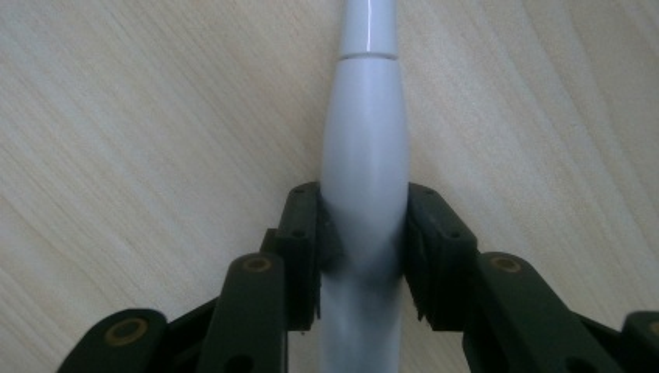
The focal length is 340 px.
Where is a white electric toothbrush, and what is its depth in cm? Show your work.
Pixel: (366, 156)
Edge pixels: (320, 186), (407, 186)
Span in the image = 407 − 320 = 87 px
Real span ≈ 2.2 cm
Depth = focal length × real span ÷ span in the image = 340 × 2.2 ÷ 87 = 8.6 cm
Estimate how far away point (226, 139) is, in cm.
11.1
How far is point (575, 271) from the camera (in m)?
0.122
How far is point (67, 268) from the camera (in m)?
0.121
